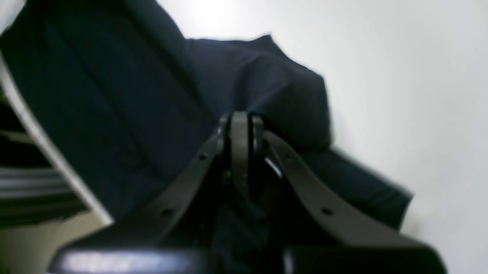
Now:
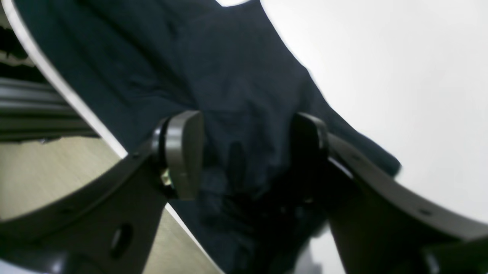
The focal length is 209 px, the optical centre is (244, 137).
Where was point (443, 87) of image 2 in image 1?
[407, 119]
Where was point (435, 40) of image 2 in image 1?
[383, 78]
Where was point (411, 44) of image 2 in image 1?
[360, 86]
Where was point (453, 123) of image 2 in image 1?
[432, 155]
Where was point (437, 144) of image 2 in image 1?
[422, 179]
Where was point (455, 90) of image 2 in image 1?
[421, 120]
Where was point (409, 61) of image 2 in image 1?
[363, 101]
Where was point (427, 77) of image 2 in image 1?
[387, 113]
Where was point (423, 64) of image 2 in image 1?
[378, 102]
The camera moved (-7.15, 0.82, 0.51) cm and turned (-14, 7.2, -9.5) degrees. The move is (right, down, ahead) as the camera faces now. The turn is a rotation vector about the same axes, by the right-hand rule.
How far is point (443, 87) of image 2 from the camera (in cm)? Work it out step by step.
In image 1: (407, 119)
Lens distortion: small
Corrected for the turn = (407, 119) rotated by (14, -7.2, 9.5) degrees = (378, 94)
Parallax in x = 378 - 443 = -65 px
Pixels from centre = 378 - 244 = 134 px
Depth = (focal length · move right - pixels from centre · move ahead) / parallax = (209 · (-7.15) - 134 · 0.51) / (-65) = (-1494.35 - 68.34) / (-65) = -1562.69 / (-65) = 24.0 cm
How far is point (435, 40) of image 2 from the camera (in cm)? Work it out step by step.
In image 1: (383, 78)
Lens distortion: small
Corrected for the turn = (383, 78) rotated by (14, -7.2, 9.5) degrees = (370, 48)
Parallax in x = 370 - 435 = -65 px
Pixels from centre = 370 - 244 = 126 px
Depth = (focal length · move right - pixels from centre · move ahead) / parallax = (209 · (-7.15) - 126 · 0.51) / (-65) = (-1494.35 - 64.26) / (-65) = -1558.61 / (-65) = 24.0 cm
